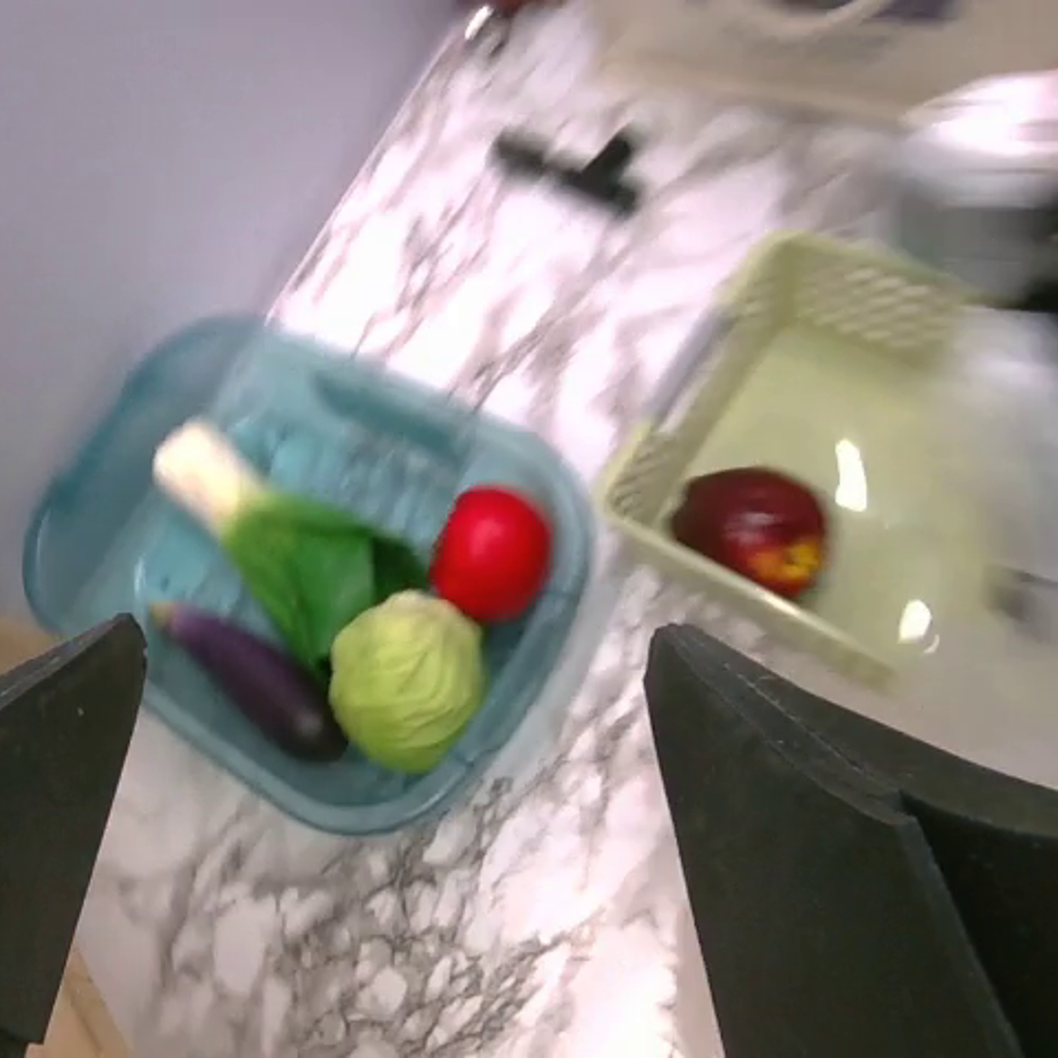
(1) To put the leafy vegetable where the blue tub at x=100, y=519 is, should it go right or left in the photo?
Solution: Left
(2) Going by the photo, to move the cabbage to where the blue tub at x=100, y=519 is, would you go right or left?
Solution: Left
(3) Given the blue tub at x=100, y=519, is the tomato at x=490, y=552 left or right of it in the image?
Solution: Right
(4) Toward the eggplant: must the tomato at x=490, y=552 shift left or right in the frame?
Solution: Left
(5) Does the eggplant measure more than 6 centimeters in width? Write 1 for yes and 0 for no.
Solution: 0
